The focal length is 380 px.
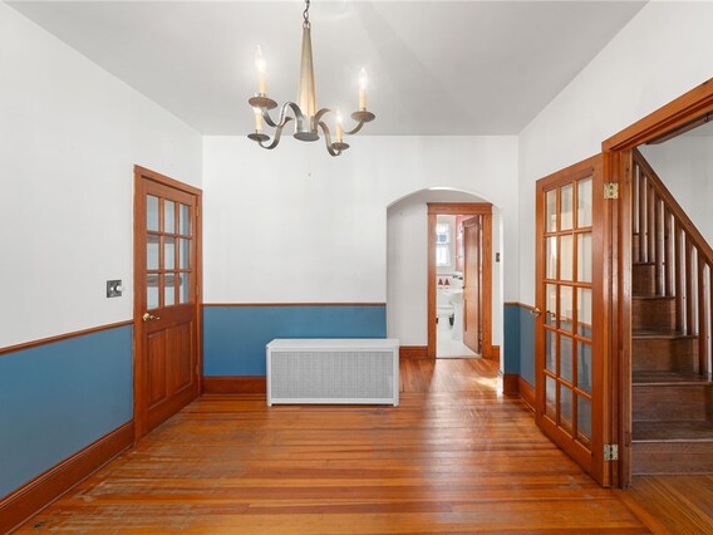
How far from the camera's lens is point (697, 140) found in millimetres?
3518

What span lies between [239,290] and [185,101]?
5.78 ft

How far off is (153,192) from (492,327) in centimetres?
431

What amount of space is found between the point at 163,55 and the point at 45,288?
154cm

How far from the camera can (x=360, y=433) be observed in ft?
9.62

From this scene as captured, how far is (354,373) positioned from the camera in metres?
3.52

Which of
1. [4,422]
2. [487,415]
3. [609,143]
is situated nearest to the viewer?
[4,422]

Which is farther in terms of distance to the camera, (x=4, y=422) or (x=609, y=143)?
(x=609, y=143)

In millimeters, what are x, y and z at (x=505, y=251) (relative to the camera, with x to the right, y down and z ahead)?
(1505, -156, 3893)

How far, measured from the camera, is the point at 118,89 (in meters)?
2.64

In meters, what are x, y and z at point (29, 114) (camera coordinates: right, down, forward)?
(-1.73, -0.81, 1.99)

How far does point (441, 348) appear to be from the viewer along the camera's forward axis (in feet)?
18.9

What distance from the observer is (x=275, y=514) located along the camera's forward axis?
2.01 meters

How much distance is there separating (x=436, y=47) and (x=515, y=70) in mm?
661

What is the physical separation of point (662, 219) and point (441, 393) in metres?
2.45

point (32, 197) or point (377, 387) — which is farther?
point (377, 387)

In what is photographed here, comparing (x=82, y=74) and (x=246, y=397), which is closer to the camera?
(x=82, y=74)

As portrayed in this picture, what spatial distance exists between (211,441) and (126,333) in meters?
1.00

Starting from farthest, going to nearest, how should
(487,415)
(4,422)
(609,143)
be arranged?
(487,415) > (609,143) > (4,422)

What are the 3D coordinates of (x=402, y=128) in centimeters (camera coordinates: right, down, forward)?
(43, -130, 360)

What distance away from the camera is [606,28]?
2.09 meters

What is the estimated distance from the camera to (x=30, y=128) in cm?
200

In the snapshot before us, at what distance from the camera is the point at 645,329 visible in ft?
10.2
